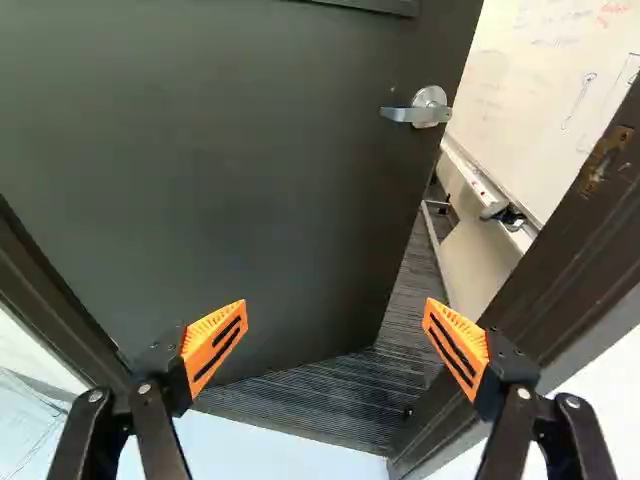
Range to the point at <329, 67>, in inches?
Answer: 17.2 inches
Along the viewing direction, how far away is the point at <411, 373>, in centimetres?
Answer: 105.7 centimetres
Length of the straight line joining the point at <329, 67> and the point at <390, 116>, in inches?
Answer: 5.9 inches
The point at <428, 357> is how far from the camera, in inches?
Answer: 44.1 inches
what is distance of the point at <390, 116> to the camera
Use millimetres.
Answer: 492 millimetres
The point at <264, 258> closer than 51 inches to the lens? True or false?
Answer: true
